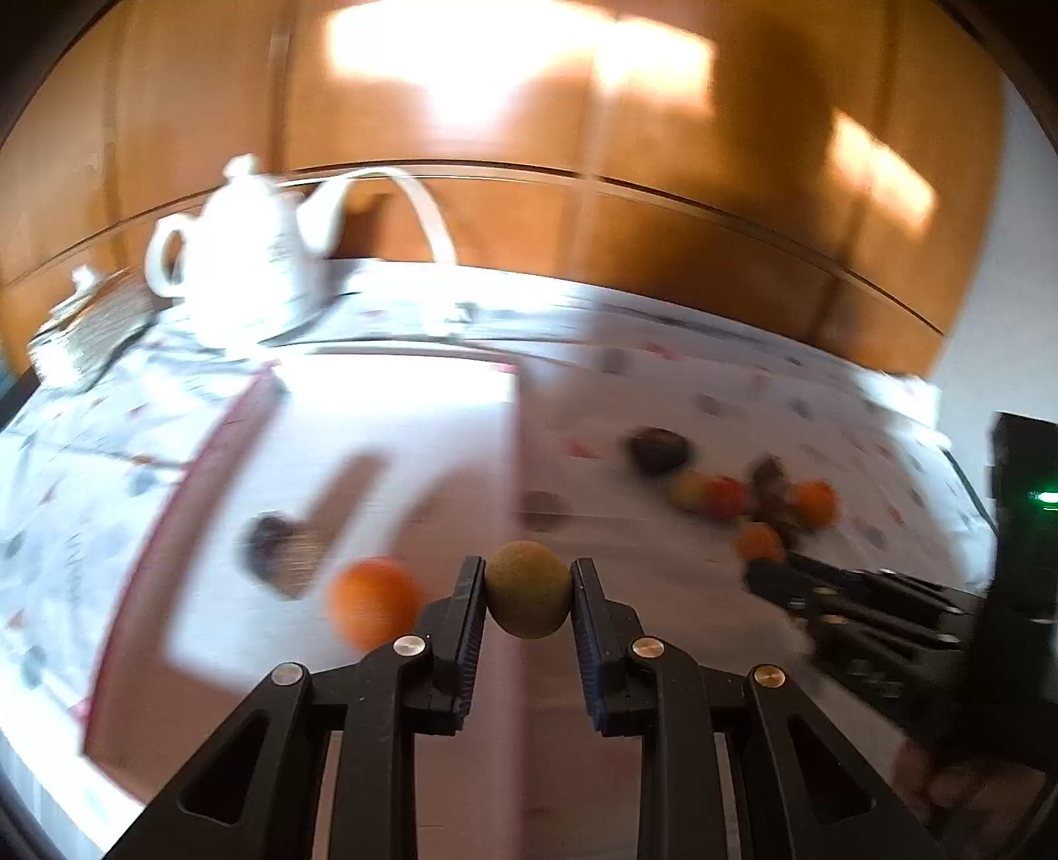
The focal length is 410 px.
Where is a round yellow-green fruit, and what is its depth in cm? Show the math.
Location: (528, 589)
Endpoints: (528, 540), (528, 640)
Apparent size = 640 - 540 = 100 px
Real size ≈ 2.8 cm
Distance from the camera = focal length × real size / apparent size = 410 × 2.8 / 100 = 11.5 cm
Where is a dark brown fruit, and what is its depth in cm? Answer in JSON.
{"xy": [271, 553], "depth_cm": 14.3}
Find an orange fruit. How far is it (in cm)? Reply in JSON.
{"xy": [374, 601], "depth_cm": 13.6}
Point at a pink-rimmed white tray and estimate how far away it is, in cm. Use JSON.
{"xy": [397, 424], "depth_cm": 26.2}
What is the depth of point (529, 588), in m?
0.105
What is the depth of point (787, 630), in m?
0.187
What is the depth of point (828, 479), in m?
0.302
